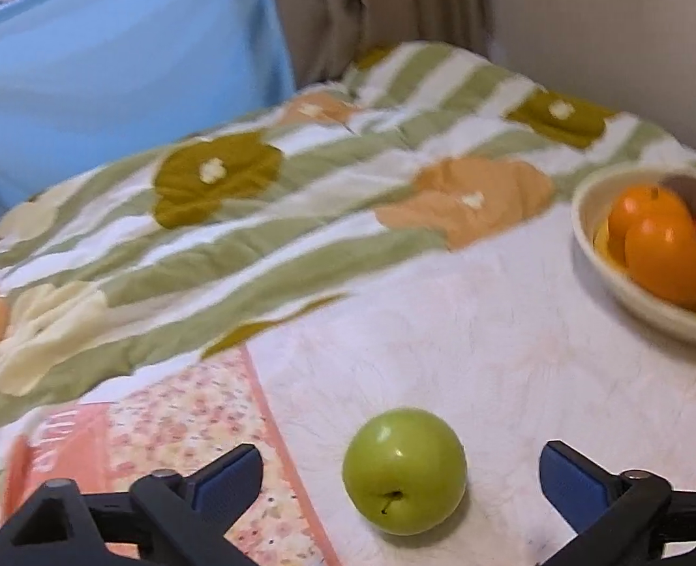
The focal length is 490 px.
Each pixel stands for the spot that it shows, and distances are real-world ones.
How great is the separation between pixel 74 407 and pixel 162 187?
1.505 ft

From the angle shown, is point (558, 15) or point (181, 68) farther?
point (181, 68)

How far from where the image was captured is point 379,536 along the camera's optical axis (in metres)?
0.201

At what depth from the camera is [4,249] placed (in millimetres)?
934

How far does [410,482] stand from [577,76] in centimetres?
129.2

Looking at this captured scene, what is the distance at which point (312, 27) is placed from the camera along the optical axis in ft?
3.782

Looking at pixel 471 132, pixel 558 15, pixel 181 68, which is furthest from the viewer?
pixel 181 68

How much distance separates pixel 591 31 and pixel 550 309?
3.576 feet

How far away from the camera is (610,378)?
239 millimetres

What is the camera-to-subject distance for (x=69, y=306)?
68.4 cm

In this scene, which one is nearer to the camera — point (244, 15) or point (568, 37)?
point (568, 37)

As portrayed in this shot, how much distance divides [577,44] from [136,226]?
44.43 inches

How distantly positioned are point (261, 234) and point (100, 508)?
66.3 centimetres

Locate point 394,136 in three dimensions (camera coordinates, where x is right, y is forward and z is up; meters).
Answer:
(0.078, 0.842, 0.262)

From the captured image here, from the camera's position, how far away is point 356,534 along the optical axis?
204 millimetres

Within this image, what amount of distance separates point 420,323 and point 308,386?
0.262 ft

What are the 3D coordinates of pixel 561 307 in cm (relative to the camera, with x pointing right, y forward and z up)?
(13.4, 28.6, -1.4)

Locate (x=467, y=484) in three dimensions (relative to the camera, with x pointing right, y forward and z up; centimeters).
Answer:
(5.6, 21.3, -9.5)

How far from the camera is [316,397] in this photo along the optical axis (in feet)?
0.889

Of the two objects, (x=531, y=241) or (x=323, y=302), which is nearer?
(x=531, y=241)

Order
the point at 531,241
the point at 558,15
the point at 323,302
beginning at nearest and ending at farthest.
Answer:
1. the point at 531,241
2. the point at 323,302
3. the point at 558,15

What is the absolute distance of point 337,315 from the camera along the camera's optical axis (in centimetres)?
32.5

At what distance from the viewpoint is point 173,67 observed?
1.223 metres
